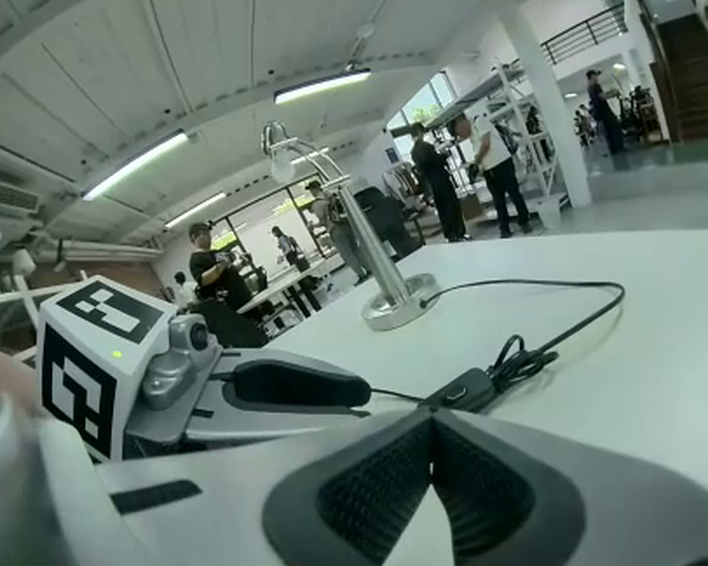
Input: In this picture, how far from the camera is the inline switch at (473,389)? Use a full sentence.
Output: The inline switch at (473,389) appears at a camera distance of 17.0 cm.
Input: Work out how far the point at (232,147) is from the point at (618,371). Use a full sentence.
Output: The actual distance between the point at (232,147) and the point at (618,371) is close to 484.8 cm.
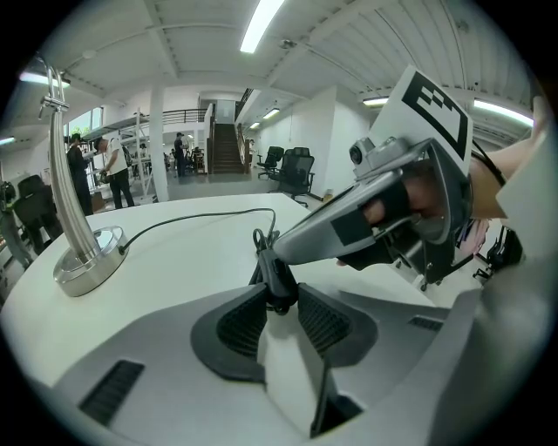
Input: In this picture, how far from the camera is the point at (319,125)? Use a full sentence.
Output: The point at (319,125) appears at a camera distance of 269.3 cm.
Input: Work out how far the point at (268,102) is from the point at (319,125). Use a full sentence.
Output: The actual distance between the point at (268,102) and the point at (319,125) is close to 207.5 cm.
